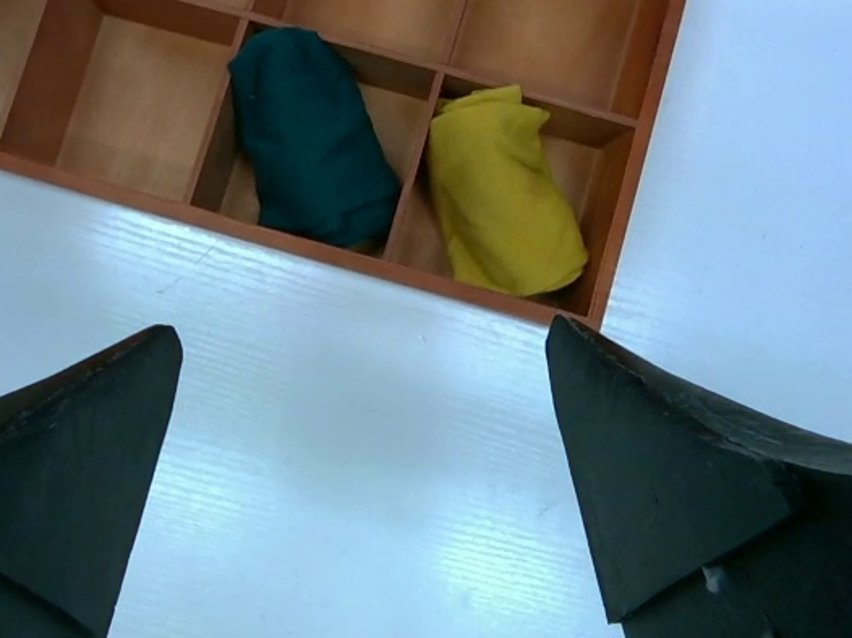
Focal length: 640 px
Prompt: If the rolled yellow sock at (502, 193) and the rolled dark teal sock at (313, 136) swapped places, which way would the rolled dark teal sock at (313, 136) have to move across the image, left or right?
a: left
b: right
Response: b

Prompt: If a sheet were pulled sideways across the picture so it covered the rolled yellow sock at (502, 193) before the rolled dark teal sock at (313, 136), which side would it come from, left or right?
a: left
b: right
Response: b

